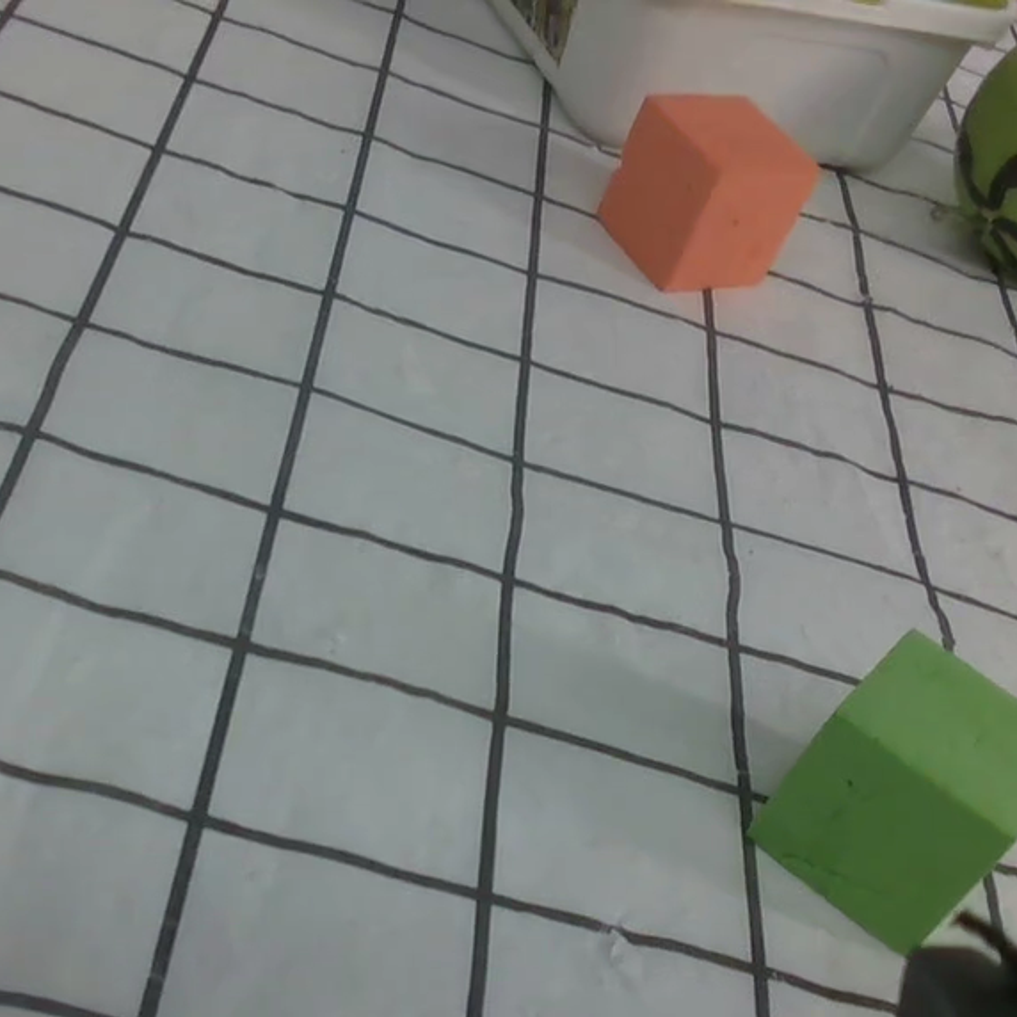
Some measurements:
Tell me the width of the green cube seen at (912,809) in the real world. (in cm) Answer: 3.5 cm
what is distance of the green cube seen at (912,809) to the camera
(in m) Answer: 0.268 m
